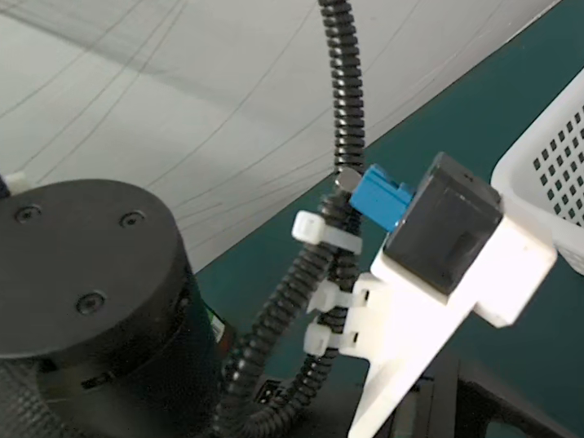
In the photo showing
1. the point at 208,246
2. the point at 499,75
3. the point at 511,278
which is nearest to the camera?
the point at 511,278

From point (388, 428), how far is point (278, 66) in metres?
0.507

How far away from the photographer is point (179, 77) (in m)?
0.616

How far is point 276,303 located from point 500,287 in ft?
0.215

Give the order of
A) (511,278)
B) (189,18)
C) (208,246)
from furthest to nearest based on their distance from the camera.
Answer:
(208,246) > (189,18) > (511,278)

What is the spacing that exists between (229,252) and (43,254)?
50.9cm

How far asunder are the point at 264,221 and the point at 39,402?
1.855ft

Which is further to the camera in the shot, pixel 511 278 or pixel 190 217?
pixel 190 217

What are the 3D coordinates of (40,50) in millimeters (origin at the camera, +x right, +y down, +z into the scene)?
(-208, -136, 577)

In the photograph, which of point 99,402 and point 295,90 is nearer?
point 99,402

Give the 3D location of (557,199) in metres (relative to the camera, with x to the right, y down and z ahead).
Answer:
(0.203, -0.015, 0.389)

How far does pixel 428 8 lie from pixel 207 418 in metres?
0.593

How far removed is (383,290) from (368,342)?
18 millimetres

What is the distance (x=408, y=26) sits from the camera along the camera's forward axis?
659mm

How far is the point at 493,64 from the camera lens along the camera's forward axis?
65.4 cm

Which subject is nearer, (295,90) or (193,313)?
(193,313)

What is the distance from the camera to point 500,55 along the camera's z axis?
0.655 m

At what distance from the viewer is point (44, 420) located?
0.154m

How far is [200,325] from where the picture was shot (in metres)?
0.174

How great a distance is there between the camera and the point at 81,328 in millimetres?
146

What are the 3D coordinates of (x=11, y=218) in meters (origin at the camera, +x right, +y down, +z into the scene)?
(-0.070, 0.001, 0.172)

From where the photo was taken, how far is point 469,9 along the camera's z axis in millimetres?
672

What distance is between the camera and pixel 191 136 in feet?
2.115
